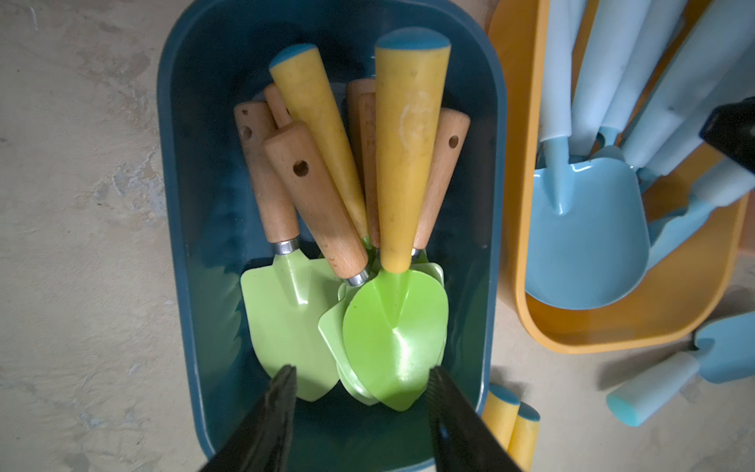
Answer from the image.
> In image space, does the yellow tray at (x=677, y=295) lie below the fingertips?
nope
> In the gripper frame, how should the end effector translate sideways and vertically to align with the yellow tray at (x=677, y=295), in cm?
right: 22.3 and down: 3.7
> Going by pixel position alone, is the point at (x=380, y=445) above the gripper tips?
nope
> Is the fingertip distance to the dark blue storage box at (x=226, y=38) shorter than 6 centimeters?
nope
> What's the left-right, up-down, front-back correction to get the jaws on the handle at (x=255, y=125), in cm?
left: 6.2, up: 7.0 and forward: 9.6
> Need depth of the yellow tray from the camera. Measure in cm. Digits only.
18.9
